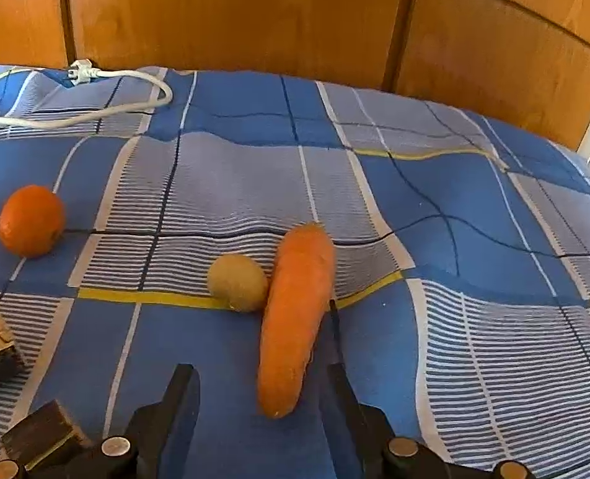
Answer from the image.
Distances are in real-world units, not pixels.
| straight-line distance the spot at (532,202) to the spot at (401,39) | 244mm |
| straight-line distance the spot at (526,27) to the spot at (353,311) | 479mm |
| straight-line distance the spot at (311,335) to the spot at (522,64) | 500mm |
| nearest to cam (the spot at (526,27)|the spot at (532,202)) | the spot at (532,202) |
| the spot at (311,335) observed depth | 147mm |
